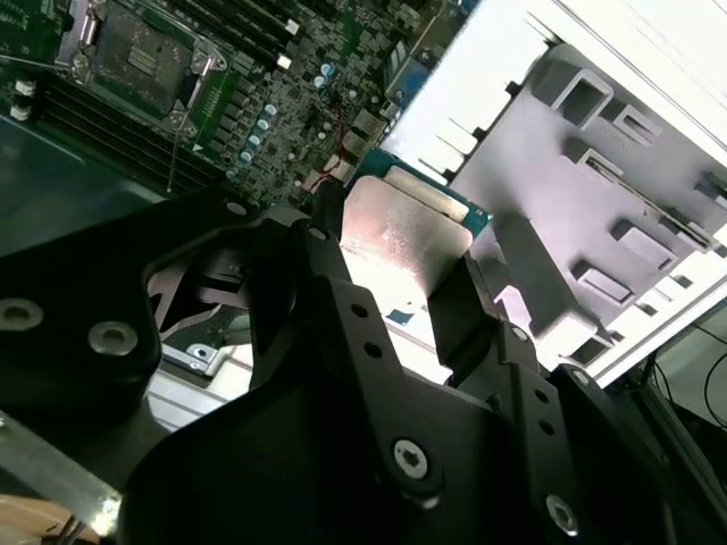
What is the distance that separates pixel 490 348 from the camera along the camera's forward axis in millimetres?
120

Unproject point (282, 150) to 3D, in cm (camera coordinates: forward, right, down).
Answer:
(34.3, -6.1, -9.0)

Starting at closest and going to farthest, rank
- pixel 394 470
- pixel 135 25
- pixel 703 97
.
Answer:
1. pixel 394 470
2. pixel 135 25
3. pixel 703 97

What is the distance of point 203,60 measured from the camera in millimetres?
309

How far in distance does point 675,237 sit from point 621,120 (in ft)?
0.443

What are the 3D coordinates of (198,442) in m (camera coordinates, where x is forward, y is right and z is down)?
(0.061, -0.022, 0.024)

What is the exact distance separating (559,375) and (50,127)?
387 mm

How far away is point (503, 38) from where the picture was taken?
165 mm

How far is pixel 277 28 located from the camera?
29.7 cm

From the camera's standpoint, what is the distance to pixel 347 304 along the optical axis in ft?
0.292

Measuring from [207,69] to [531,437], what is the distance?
317mm

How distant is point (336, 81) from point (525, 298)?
200 millimetres

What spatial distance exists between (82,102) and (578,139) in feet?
1.224

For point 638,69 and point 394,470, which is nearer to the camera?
point 394,470

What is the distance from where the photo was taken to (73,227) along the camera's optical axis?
0.290 metres

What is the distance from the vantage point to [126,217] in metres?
0.091

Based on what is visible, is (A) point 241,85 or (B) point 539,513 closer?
(B) point 539,513

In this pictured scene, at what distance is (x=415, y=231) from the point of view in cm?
14.6

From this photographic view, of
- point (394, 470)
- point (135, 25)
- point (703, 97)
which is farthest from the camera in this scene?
point (703, 97)

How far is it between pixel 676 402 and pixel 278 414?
1.819 metres

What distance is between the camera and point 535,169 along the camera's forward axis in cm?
35.9

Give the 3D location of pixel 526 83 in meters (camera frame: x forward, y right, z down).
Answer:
(0.327, 0.120, -0.136)
